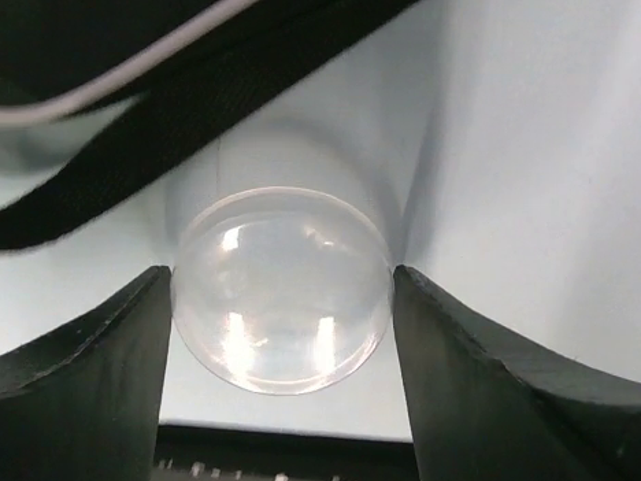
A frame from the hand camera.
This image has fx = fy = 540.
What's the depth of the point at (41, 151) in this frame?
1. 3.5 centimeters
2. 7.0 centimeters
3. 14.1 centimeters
3
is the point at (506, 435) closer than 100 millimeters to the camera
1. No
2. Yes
2
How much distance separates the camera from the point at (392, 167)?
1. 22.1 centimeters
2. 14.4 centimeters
2
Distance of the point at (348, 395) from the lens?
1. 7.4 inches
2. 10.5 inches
1
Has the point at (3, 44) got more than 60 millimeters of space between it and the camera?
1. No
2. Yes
2
